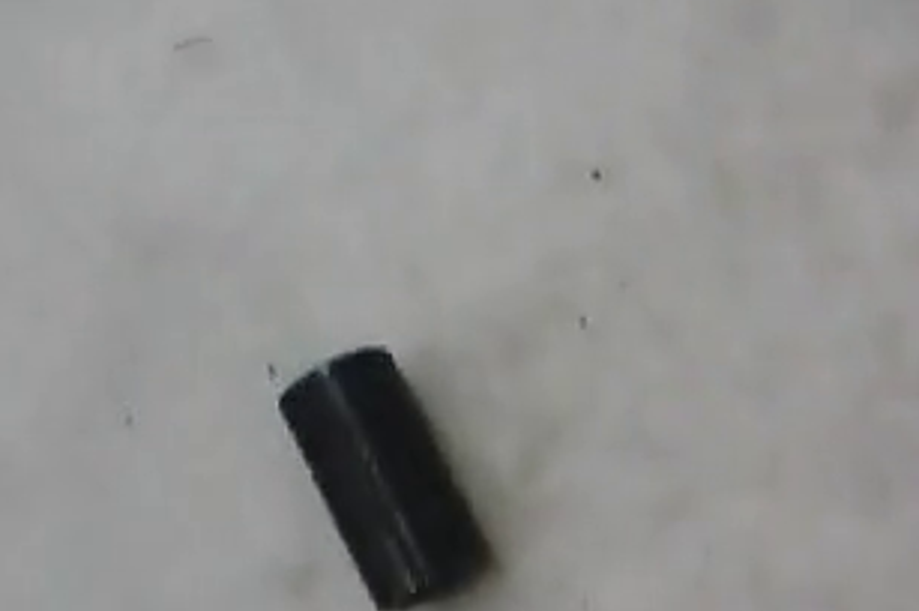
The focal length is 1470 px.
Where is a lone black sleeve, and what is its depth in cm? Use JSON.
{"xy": [381, 480], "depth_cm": 21.9}
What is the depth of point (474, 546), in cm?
22.4
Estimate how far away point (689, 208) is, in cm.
22.5
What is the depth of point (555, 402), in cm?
22.8
